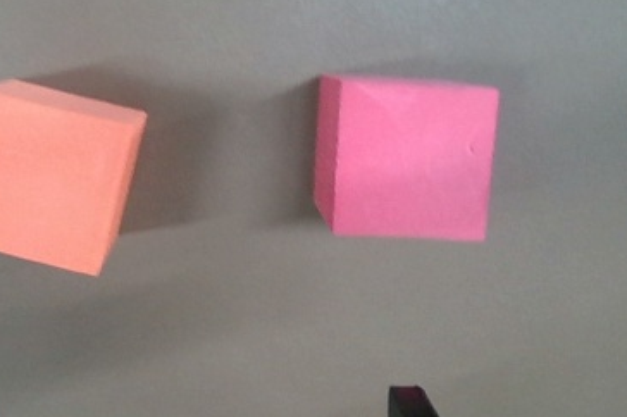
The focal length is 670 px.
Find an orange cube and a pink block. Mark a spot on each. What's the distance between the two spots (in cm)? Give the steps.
Orange cube: at (43, 155), depth ≈ 24.6 cm
Pink block: at (402, 145), depth ≈ 24.9 cm
Difference across the image ≈ 13.3 cm
Depth difference = 24.9 - 24.6 = 0.3 cm
Total distance = √(difference across the image² + depth difference²) = √(13.3² + 0.3²) = 13.3 cm
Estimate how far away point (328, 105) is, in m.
0.276
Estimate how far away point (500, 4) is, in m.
0.299
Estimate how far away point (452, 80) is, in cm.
30.4
